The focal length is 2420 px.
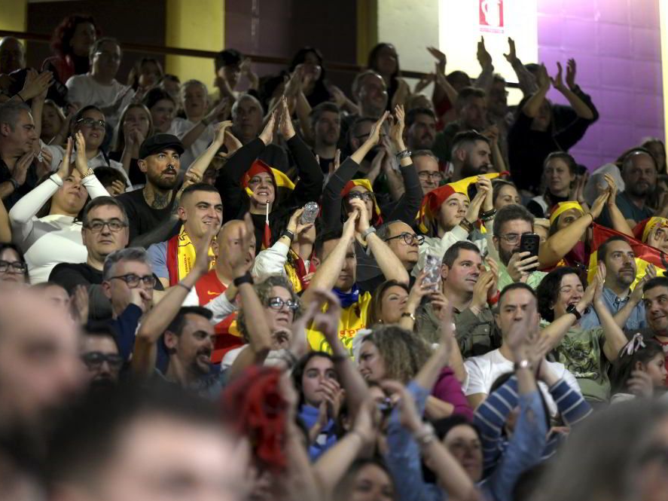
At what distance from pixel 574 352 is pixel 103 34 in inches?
396

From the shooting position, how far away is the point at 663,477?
3270 mm

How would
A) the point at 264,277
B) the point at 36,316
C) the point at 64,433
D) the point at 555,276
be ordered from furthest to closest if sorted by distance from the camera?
the point at 555,276, the point at 264,277, the point at 36,316, the point at 64,433

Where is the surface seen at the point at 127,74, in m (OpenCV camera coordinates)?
(-1.69, -1.44, 19.77)

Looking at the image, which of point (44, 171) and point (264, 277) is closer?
point (264, 277)

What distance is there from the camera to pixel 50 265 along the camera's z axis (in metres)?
10.2

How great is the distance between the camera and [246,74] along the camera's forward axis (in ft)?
56.4

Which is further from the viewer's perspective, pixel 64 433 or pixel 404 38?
pixel 404 38

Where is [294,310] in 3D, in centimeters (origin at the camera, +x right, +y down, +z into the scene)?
(-15, 22, 909)

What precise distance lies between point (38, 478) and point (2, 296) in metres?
0.37

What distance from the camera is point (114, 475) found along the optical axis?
7.65 ft

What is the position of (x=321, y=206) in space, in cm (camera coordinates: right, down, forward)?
(-6, -23, 1245)

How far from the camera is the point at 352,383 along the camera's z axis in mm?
6172

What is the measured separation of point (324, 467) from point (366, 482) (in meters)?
0.50

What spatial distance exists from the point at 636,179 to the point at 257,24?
228 inches

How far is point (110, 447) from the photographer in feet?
7.74

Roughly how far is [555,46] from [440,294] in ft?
37.2

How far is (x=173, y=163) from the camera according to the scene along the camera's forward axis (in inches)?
465

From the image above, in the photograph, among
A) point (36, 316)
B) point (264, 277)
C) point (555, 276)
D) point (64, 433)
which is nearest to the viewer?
point (64, 433)

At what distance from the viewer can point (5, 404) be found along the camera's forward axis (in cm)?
284

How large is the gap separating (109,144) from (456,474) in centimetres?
832

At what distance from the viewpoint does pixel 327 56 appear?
20.5 meters

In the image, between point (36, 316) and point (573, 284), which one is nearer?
point (36, 316)
